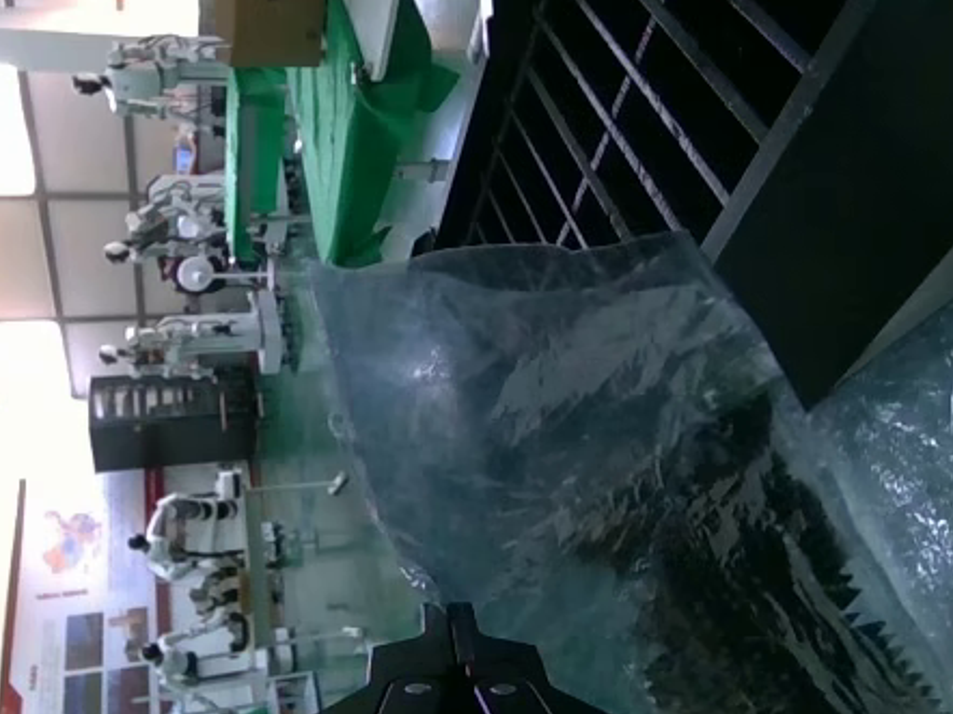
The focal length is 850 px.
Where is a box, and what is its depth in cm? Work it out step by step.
Pixel: (272, 33)
Edge pixels: (214, 12), (324, 22)
Apparent size = sqrt((324 - 214)^2 + (22 - 12)^2) = 110 px
True size: about 25.8 cm
Distance = focal length * true size / apparent size = 850 * 25.8 / 110 = 199.4 cm
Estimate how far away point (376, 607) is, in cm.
480.3
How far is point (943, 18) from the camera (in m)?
0.320
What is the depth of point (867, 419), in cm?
46.5
